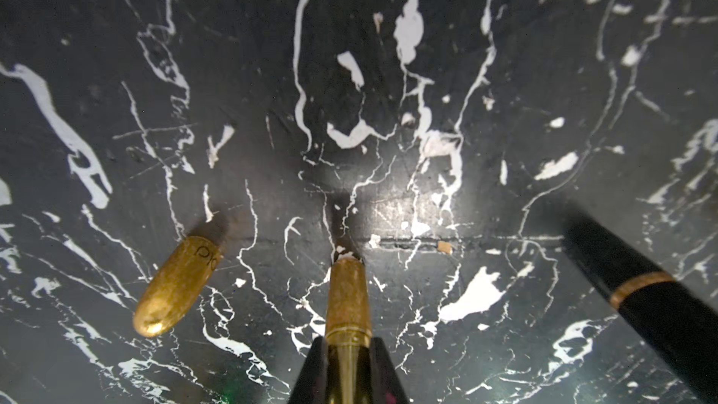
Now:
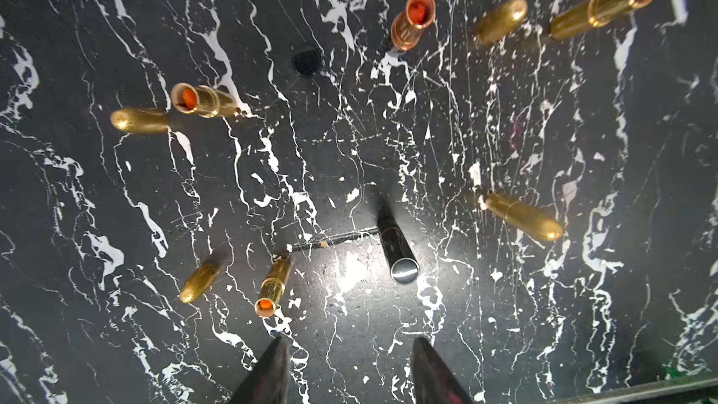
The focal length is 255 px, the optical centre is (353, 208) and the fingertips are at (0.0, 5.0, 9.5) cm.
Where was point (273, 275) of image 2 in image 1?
[352, 320]
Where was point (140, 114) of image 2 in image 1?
out of view
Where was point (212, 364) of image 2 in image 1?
[200, 369]
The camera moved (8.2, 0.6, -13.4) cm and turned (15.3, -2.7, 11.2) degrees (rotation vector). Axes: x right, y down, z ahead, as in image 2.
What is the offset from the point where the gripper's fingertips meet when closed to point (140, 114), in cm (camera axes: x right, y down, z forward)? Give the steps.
Same point in image 1: out of view, so can't triangulate
Depth ≈ 18.6 cm
Right of the camera ≈ -15.5 cm
Down from the camera ≈ -6.4 cm
From the fingertips = (right, down, depth) - fingertips = (-15.5, -6.4, 18.6) - (0.0, 5.0, 9.5) = (-15.5, -11.4, 9.1) cm
Between the fingers? no
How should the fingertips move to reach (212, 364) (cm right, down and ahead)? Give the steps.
Same point in image 1: (200, 369)
Lens distortion: small
Corrected for the turn = (200, 369) rotated by (-15.3, 2.7, -11.2) degrees = (227, 515)
Shift in y = 515 - 364 = 151 px
Pixels from centre = 515 - 208 = 307 px
Depth = (focal length × move down - pixels from centre × move ahead) / shift = (255 × 0.6 - 307 × (-13.4)) / 151 = (153 - (-4113.8)) / 151 = 4266.8 / 151 = 28.3 cm
Right of the camera ≈ -15.6 cm
Down from the camera ≈ 16.3 cm
From the fingertips = (right, down, depth) - fingertips = (-15.6, 16.3, 28.3) - (0.0, 5.0, 9.5) = (-15.6, 11.3, 18.8) cm
Between the fingers? no
